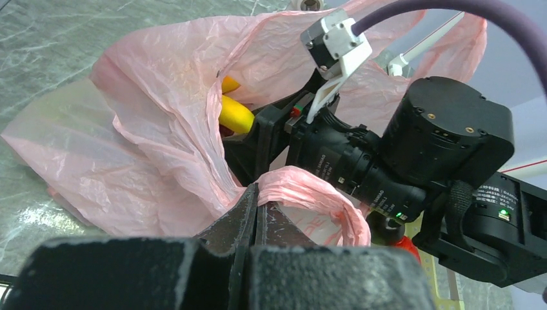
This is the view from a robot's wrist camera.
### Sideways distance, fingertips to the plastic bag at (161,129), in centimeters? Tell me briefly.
8.9 cm to the left, roughly.

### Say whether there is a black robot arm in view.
Yes, there is.

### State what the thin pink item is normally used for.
Carrying or holding items.

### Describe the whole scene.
A black robotic arm with a gripper is reaching into an open, translucent pink plastic bag on a grayish-green surface. Something yellow is visible inside the bag near the gripper. A purple cable curves across the upper right, and dark gripper fingers show at the bottom edge.

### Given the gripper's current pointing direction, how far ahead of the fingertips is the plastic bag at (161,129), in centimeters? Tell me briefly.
Around 8.5 cm forward.

